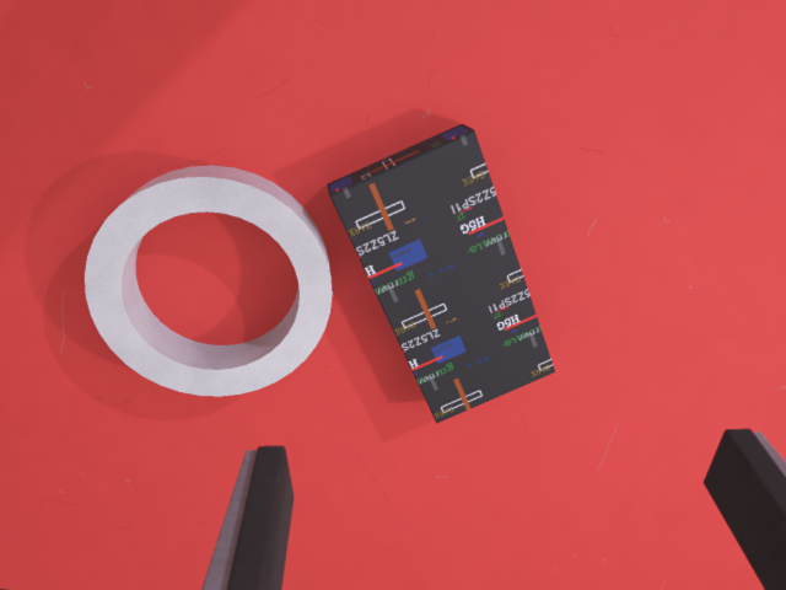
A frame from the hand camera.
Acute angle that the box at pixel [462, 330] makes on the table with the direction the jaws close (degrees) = 69
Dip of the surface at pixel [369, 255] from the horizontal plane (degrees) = 0
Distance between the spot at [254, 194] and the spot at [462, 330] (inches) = 4.6
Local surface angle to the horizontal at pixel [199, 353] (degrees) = 90
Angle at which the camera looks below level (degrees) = 65
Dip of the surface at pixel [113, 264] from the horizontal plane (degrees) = 0
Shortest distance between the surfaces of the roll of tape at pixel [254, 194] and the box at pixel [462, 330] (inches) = 0.5
